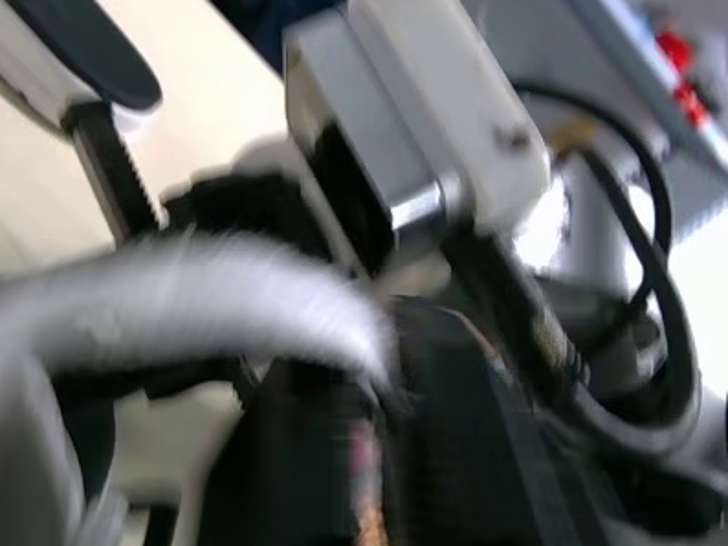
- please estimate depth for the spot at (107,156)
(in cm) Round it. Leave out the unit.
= 17
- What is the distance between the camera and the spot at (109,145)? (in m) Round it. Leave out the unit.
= 0.17
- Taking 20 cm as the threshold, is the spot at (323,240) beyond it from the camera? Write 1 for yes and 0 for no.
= 0
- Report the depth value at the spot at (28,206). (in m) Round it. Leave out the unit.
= 0.26
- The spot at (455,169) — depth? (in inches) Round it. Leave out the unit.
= 5
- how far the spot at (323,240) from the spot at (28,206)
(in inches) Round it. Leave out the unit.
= 6
